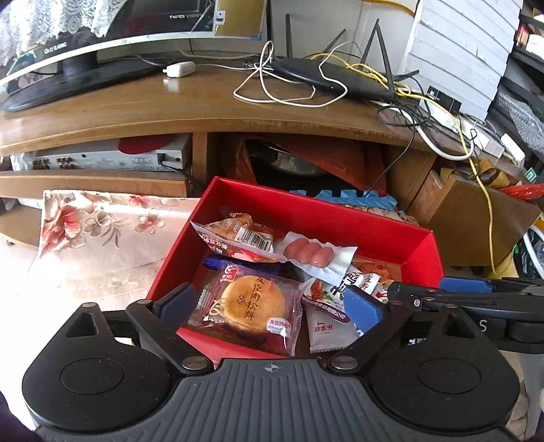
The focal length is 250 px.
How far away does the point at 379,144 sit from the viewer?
0.551 m

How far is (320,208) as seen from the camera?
293 mm

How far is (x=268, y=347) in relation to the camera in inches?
7.12

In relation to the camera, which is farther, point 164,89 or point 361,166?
point 361,166

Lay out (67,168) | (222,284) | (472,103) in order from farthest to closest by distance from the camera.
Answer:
(472,103), (67,168), (222,284)

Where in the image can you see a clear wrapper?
(252, 306)

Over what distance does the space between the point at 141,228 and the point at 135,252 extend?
3.9cm

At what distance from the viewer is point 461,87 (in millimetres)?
525

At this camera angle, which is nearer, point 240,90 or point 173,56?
point 240,90

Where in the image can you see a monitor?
(68,44)

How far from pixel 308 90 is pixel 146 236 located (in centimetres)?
34.9

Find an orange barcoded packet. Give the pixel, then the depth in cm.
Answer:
[238, 235], 22.3 cm

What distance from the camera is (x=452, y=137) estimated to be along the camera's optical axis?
1.326 ft

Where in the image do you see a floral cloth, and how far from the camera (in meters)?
[102, 235], 0.291 meters

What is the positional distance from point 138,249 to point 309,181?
0.308 metres

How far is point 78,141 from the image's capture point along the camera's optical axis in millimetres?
243

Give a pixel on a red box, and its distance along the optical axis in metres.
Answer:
[308, 213], 0.300 metres

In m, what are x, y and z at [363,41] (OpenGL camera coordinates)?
(0.245, 0.498, -0.507)

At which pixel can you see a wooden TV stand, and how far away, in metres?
(204,105), 0.296 metres

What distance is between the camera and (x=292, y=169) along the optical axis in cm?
45.6

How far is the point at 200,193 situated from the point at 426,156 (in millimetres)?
419

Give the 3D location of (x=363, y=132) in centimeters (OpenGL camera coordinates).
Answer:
(12.7, 13.2, -31.4)

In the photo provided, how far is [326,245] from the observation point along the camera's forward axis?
0.973 ft
